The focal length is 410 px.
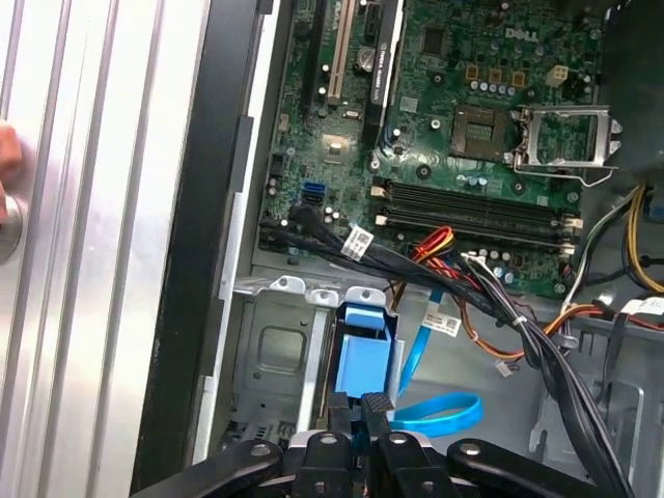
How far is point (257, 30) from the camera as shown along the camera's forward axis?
0.557ft

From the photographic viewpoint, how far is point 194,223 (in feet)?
0.536

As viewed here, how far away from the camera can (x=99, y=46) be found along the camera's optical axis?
1.124 feet

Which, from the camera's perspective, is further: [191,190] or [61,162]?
[61,162]

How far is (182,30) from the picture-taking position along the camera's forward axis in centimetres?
34.4

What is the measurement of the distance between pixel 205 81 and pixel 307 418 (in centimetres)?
14.8

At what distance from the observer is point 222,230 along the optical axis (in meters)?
0.165

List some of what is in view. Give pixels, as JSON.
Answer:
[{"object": "blue cable", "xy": [441, 325]}, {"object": "black cable", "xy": [355, 244]}]

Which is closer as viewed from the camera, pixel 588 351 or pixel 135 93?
pixel 588 351

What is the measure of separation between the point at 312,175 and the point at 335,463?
9.77 inches

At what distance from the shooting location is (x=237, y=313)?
304 millimetres

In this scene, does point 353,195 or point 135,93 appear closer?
point 353,195

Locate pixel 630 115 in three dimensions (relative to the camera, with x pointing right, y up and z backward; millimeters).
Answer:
(213, 98, -288)

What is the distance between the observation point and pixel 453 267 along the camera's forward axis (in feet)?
0.895

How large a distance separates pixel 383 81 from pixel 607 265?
0.767 ft

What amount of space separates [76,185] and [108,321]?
0.117m

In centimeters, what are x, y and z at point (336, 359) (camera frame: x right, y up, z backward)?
(0.3, -4.7, -18.2)

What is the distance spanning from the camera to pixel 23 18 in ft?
1.128
